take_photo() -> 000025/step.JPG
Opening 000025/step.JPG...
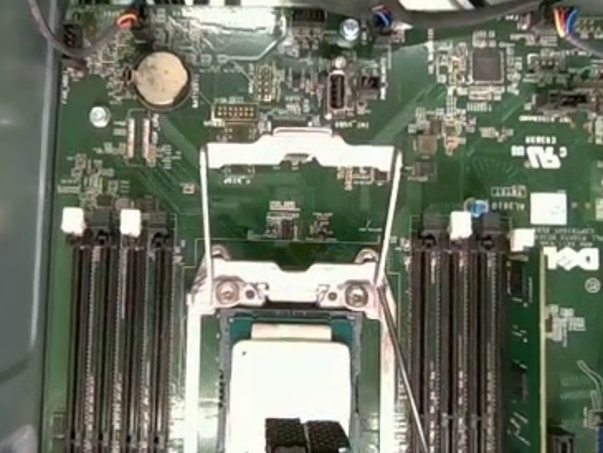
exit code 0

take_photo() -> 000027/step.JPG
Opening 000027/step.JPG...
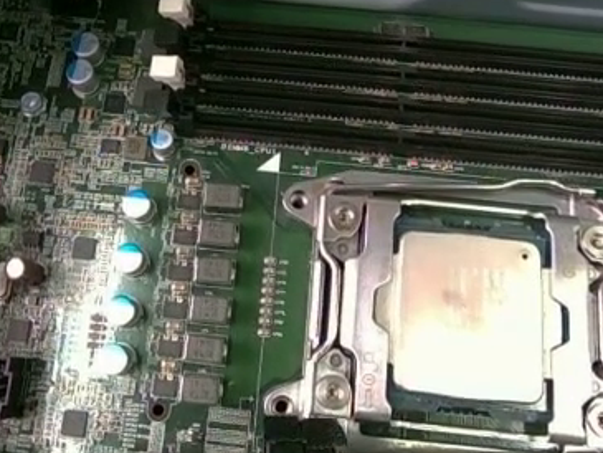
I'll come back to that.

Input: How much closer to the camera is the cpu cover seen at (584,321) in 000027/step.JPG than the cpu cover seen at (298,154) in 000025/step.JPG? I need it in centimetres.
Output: 6.5 cm
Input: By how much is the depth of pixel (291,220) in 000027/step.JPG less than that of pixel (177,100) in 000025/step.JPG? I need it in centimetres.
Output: 5.2 cm
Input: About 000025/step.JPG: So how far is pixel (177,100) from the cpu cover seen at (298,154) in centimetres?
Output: 4.9 cm
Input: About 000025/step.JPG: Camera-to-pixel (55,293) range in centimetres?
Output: 23.9 cm
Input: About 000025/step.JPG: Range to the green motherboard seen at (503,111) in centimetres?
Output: 24.9 cm
